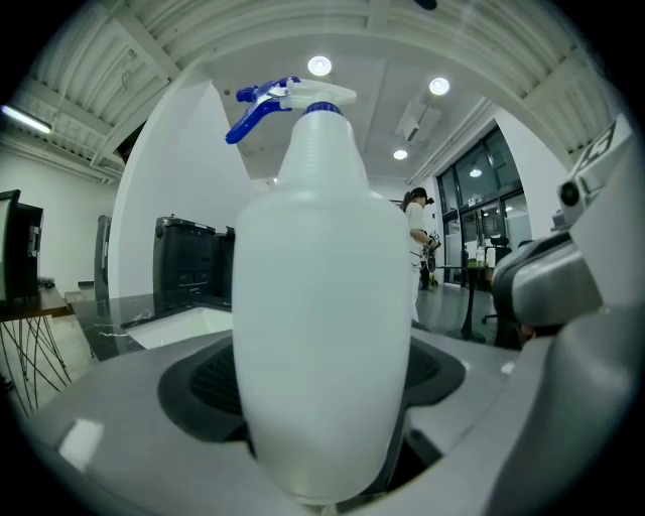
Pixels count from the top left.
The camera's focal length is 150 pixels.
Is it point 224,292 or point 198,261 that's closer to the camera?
point 198,261
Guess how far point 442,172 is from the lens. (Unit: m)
4.61
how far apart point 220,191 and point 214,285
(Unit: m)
1.57
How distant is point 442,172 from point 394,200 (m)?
2.32
